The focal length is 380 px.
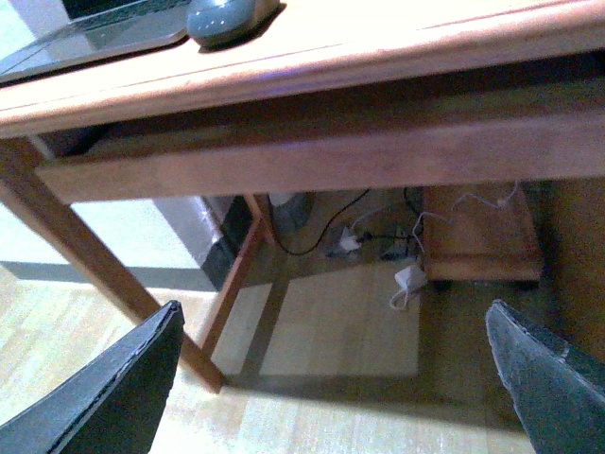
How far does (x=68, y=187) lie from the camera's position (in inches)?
14.93

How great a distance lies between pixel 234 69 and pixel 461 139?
151 millimetres

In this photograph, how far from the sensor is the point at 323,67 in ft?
0.732

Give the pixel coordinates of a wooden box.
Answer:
(482, 235)

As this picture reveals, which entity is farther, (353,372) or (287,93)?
(353,372)

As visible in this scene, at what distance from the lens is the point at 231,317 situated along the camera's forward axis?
1.069 metres

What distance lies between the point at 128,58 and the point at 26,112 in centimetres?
9.5

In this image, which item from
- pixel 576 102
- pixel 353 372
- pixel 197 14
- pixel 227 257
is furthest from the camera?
pixel 227 257

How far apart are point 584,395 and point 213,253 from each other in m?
1.082

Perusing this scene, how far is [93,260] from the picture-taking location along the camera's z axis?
57.0 centimetres

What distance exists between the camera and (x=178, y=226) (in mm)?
984

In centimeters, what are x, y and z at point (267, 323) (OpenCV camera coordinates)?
(-9.7, 24.9, 102.7)

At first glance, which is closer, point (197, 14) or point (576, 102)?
point (576, 102)

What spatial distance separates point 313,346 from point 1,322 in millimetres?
1164

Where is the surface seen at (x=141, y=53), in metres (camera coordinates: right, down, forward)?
(-0.142, -0.157, 0.328)

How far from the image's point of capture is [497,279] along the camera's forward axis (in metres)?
0.888

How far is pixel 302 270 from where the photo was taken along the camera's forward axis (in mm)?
1127

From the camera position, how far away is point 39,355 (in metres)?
1.159
